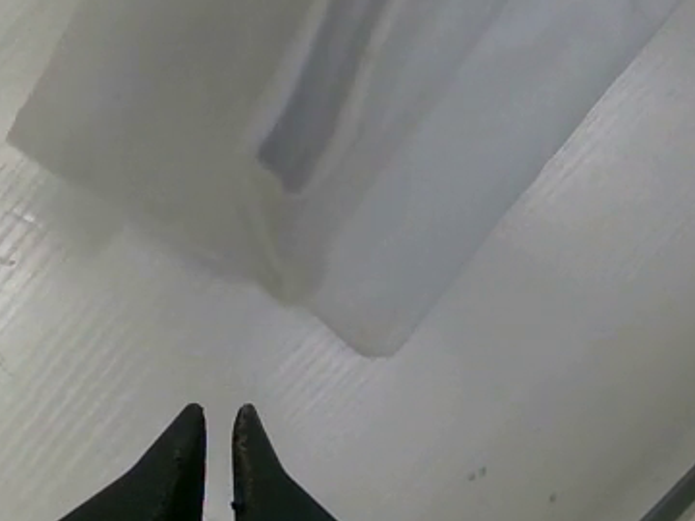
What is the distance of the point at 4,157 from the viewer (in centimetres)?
25.3

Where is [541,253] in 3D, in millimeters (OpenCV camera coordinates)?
(77, -2, 320)

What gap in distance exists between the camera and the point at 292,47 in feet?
0.89

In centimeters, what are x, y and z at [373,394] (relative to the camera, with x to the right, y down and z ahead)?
(1.0, 5.5, 30.9)

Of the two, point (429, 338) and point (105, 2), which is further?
point (429, 338)

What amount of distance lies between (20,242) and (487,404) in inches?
7.82

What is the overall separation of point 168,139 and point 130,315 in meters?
0.07

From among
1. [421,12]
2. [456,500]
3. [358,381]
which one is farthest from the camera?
[456,500]

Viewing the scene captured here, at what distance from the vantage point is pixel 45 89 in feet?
0.83

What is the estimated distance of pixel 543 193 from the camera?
1.035 ft

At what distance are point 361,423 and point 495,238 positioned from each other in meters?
0.09

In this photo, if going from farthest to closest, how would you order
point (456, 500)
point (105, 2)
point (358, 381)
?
point (456, 500) → point (358, 381) → point (105, 2)

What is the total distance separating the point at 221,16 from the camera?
0.863 ft

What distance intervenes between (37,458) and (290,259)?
0.405 ft

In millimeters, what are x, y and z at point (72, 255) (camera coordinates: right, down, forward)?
(-99, -2, 265)

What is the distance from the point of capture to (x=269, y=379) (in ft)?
0.97

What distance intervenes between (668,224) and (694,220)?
12 millimetres

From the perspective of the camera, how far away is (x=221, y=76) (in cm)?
26.7

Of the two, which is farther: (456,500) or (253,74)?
(456,500)

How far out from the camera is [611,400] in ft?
1.13

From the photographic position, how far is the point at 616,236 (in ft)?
1.08

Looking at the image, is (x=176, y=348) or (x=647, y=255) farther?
(x=647, y=255)

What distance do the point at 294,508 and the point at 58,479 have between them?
0.724 feet
